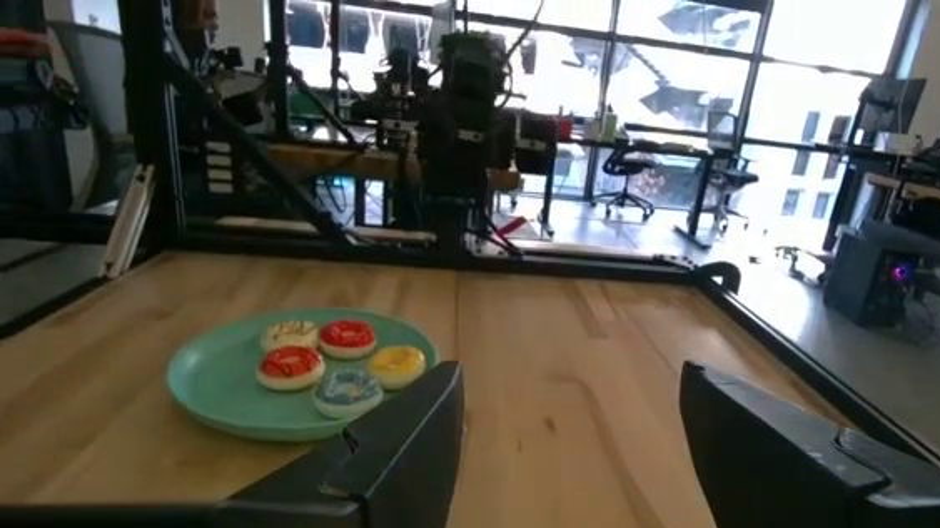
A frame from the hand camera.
(1) Where is the small plate at (219,393) relative to my fingertips, in my own frame?
a. right: 9.5 inches, up: 5.9 inches, forward: 9.9 inches b. left: 9.5 inches, up: 5.9 inches, forward: 9.9 inches c. right: 9.5 inches, down: 5.9 inches, forward: 9.9 inches d. left: 9.5 inches, down: 5.9 inches, forward: 9.9 inches
Solution: d
